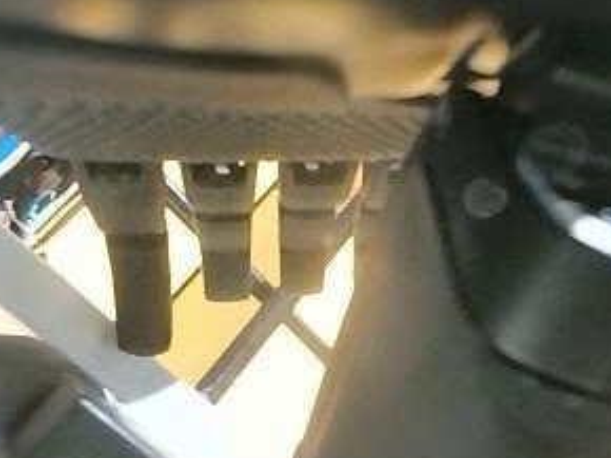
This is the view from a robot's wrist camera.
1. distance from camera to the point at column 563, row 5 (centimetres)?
5.3 centimetres.
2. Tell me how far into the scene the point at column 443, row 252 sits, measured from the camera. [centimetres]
5.3 centimetres.
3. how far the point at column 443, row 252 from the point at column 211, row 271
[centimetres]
10.2 centimetres.
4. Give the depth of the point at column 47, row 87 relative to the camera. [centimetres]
6.3 centimetres.
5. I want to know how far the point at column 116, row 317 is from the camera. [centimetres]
16.1 centimetres.
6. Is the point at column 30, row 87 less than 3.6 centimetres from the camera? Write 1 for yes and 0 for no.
0
